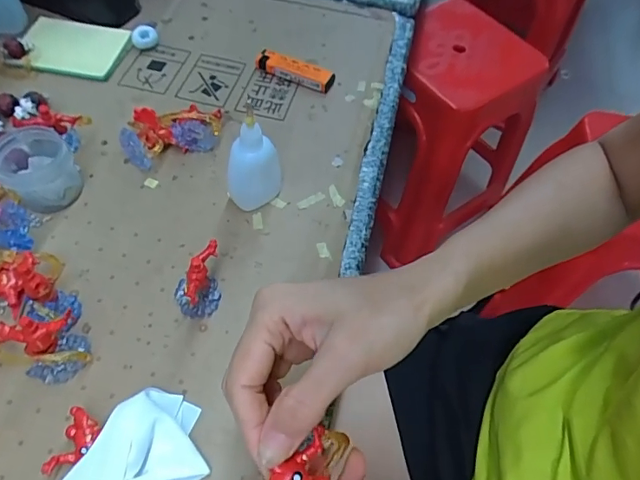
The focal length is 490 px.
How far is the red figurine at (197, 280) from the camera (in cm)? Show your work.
Edges: (208, 243), (213, 313)
True size ≈ 4.9 cm
Size in pixels = sqrt((213 - 208)^2 + (313 - 243)^2) = 70 px
Distance = focal length * true size / size in pixels = 490 * 4.9 / 70 = 34.3 cm
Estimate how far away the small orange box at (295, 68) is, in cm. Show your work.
Edges: (256, 58), (333, 83)
True size ≈ 8.1 cm
Size in pixels = sqrt((333 - 256)^2 + (83 - 58)^2) = 81 px
Distance = focal length * true size / size in pixels = 490 * 8.1 / 81 = 49.0 cm
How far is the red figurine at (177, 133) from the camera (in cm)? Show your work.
Edges: (119, 134), (221, 129)
True size ≈ 8.9 cm
Size in pixels = sqrt((221 - 119)^2 + (134 - 129)^2) = 102 px
Distance = focal length * true size / size in pixels = 490 * 8.9 / 102 = 42.8 cm
